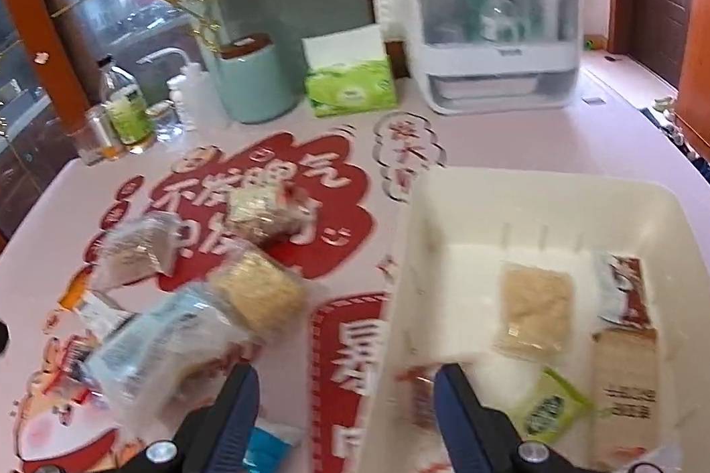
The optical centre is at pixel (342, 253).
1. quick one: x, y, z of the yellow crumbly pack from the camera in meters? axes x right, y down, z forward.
(-0.074, 0.028, 0.352)
